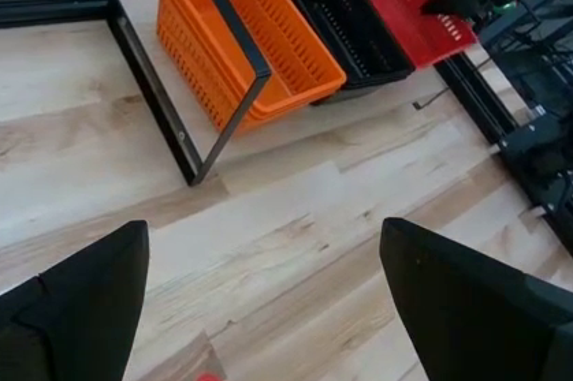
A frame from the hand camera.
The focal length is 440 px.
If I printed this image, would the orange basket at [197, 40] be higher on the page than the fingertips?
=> yes
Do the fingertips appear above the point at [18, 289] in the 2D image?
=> yes
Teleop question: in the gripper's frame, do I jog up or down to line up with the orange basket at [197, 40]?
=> up
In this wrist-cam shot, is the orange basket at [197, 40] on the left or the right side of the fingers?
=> left
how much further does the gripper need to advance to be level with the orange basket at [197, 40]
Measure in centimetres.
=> 27
